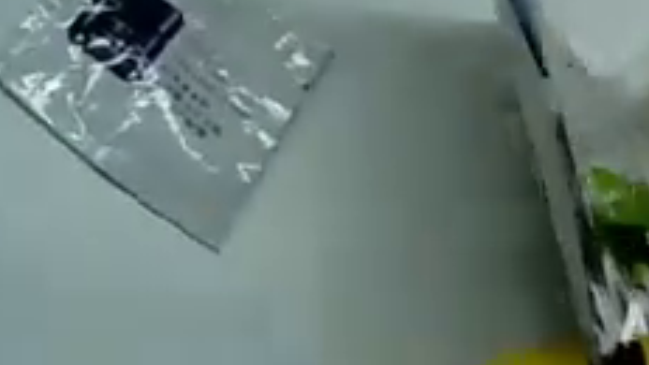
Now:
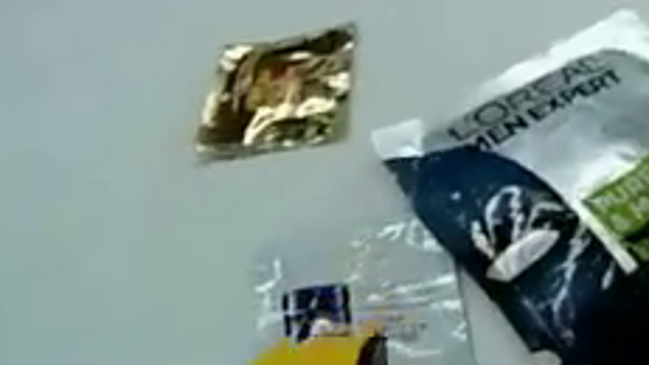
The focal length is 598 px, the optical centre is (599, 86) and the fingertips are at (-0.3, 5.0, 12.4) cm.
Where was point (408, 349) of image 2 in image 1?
[183, 137]
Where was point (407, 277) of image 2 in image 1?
[244, 72]
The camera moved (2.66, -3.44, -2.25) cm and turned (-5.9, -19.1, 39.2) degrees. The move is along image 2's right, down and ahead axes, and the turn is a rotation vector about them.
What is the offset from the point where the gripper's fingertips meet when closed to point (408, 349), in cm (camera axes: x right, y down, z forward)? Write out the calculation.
Same point in image 1: (183, 137)
Lens distortion: large, but it has little effect on this depth
Without the rotation = (183, 137) rotated by (5.9, 19.1, -39.2) degrees = (506, 230)
Disparity in y = 230 - 349 = -119 px
Pixels from centre = 230 - 86 = 144 px
Depth = (focal length * move down - pixels from centre * move ahead) / disparity = (598 * (-3.44) - 144 * (-2.25)) / (-119) = (-2057.12 - (-324)) / (-119) = -1733.12 / (-119) = 14.6 cm
Right of the camera ~ -5.2 cm
Down from the camera ~ 7.2 cm
From the fingertips = (right, down, depth) - fingertips = (-5.2, 7.2, 14.6) - (-0.3, 5.0, 12.4) = (-4.9, 2.2, 2.2) cm
Between the fingers? no
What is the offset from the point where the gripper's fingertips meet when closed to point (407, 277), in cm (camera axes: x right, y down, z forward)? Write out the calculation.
Same point in image 1: (244, 72)
Lens distortion: large, but it has little effect on this depth
Without the rotation = (244, 72) rotated by (5.9, 19.1, -39.2) degrees = (506, 158)
Disparity in y = 158 - 277 = -119 px
Pixels from centre = 158 - 86 = 72 px
Depth = (focal length * move down - pixels from centre * move ahead) / disparity = (598 * (-3.44) - 72 * (-2.25)) / (-119) = (-2057.12 - (-162)) / (-119) = -1895.12 / (-119) = 15.9 cm
Right of the camera ~ -5.6 cm
Down from the camera ~ 5.5 cm
From the fingertips = (right, down, depth) - fingertips = (-5.6, 5.5, 15.9) - (-0.3, 5.0, 12.4) = (-5.3, 0.5, 3.5) cm
Between the fingers? no
